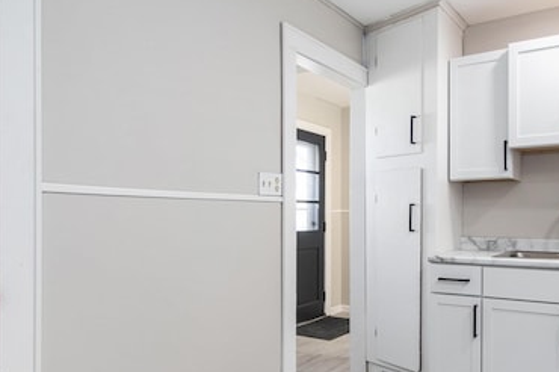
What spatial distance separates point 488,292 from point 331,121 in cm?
343

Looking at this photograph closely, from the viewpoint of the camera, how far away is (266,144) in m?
2.40

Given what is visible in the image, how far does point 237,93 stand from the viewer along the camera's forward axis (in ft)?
7.39

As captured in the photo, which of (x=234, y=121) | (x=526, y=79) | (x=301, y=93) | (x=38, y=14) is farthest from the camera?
(x=301, y=93)

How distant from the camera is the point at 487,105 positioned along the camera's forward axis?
111 inches

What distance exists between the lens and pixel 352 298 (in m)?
3.21

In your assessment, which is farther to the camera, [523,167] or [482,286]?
[523,167]

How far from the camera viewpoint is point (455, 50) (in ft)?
10.2

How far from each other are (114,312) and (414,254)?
1856 mm

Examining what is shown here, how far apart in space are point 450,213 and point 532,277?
0.81 m

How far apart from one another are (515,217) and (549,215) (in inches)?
8.1

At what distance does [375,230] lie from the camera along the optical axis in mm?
3100

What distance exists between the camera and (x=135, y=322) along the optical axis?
1.75m

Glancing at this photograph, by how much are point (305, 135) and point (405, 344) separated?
9.43 feet

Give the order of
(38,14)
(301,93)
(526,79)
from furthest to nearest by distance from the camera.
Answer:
(301,93), (526,79), (38,14)

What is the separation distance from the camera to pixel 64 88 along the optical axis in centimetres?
163

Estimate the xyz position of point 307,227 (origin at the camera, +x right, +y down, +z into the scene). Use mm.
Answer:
(332, 477, 5162)

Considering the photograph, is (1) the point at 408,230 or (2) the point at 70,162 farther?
(1) the point at 408,230

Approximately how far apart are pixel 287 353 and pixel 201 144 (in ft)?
3.90

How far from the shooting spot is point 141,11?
6.14ft

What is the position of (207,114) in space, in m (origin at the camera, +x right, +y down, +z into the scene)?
(-0.30, -0.31, 2.10)

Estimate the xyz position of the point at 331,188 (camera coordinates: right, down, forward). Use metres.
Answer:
(0.64, 0.03, 5.43)

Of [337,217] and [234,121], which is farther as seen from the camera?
[337,217]
